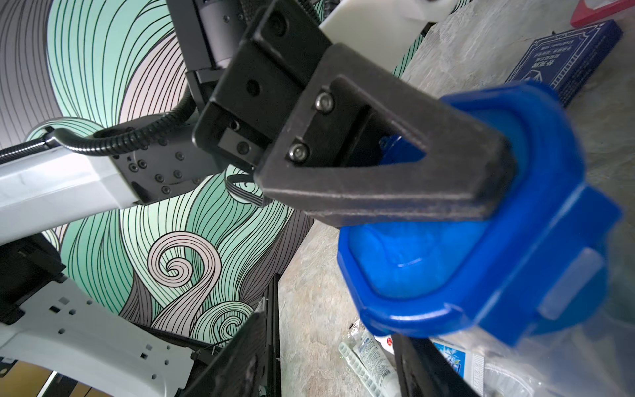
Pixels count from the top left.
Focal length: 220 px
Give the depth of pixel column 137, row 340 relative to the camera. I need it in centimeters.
Roughly 29.4 centimeters.
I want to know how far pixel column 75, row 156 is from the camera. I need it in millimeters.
Pixel column 75, row 156 sits about 158 millimeters away.
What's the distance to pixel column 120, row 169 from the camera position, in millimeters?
About 163 millimeters from the camera.
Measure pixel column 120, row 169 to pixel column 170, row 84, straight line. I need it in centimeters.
Roughly 42.6 centimeters in a straight line.
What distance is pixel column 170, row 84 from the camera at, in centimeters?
I'd estimate 48.5 centimeters.
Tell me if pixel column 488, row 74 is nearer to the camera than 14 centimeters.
nope
